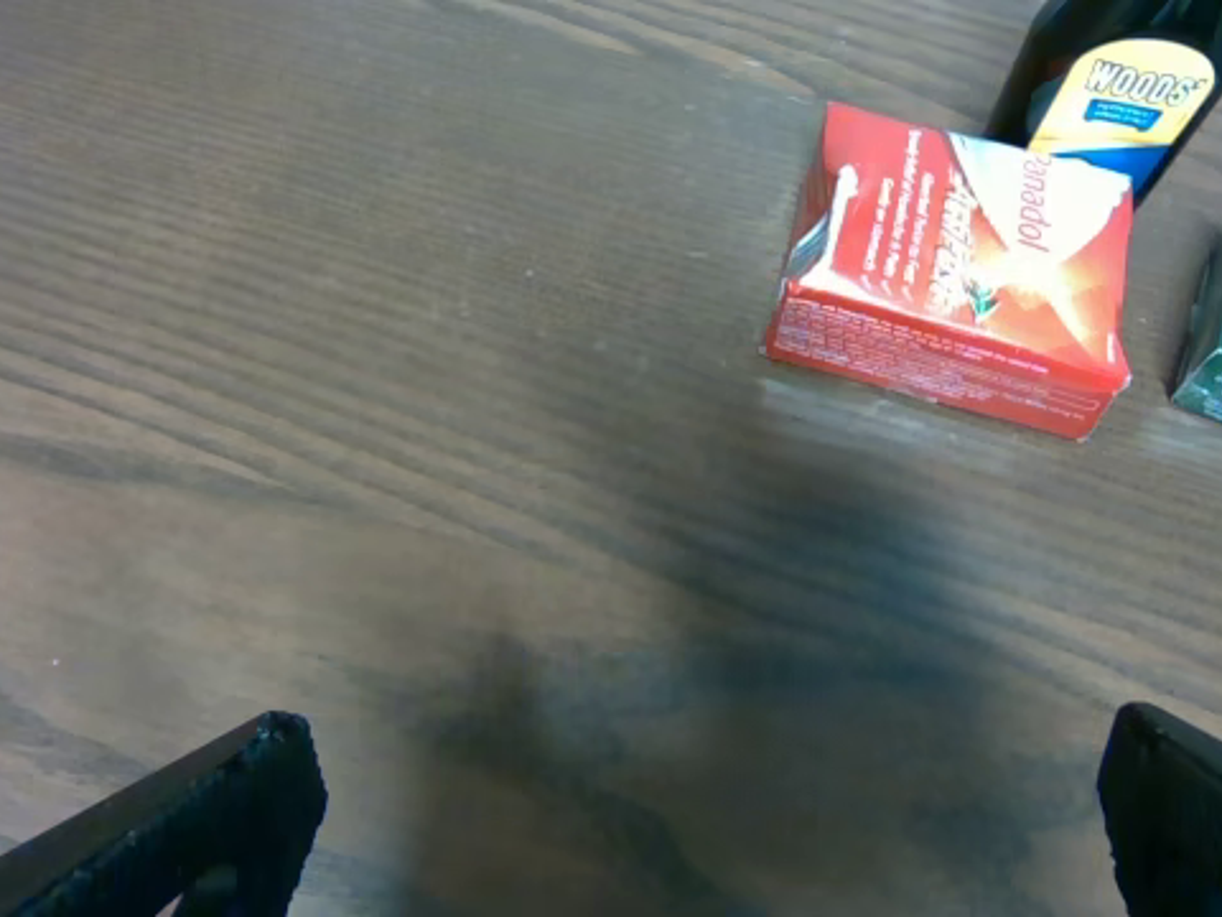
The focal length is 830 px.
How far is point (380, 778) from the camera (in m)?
0.169
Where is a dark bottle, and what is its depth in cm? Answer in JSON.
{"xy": [1129, 62], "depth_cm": 20.1}
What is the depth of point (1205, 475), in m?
0.216
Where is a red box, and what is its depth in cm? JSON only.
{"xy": [953, 278], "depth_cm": 20.0}
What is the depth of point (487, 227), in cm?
23.9
